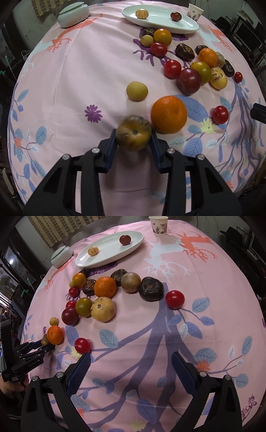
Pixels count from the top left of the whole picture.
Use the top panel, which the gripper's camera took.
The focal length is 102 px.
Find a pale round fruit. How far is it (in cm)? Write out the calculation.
Location: (136, 91)
Endpoints: (126, 88), (147, 94)
Span in pixels = √((147 - 126)² + (94 - 88)²) = 22 px
Physical span ≈ 2.9 cm
Distance from the camera = focal length · physical span / span in pixels = 102 · 2.9 / 22 = 13.4 cm
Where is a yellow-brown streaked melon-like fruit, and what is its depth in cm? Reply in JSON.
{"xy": [133, 133], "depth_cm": 10.3}
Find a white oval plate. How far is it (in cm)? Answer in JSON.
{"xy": [182, 26], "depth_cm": 23.7}
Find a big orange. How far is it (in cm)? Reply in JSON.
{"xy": [169, 114], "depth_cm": 10.3}
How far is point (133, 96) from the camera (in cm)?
13.1
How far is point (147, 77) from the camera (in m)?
0.160
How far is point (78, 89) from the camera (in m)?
0.148
